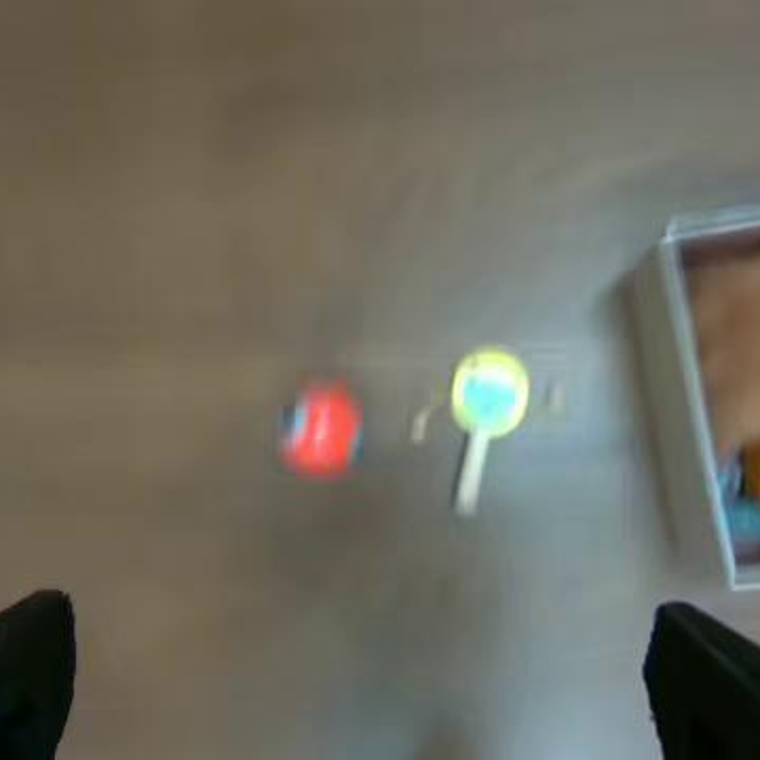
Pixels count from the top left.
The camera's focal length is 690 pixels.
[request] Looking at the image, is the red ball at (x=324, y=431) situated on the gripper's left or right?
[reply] left
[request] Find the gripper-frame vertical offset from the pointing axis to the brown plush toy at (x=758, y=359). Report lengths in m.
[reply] down: 0.078 meters
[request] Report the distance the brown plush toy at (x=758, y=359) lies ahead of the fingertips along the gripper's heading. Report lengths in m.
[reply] 0.265 meters
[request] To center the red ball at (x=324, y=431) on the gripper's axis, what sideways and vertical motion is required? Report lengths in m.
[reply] left: 0.030 meters / down: 0.154 meters
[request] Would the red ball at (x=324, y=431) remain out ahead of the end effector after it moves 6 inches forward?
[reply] yes
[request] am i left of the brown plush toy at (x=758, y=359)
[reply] yes
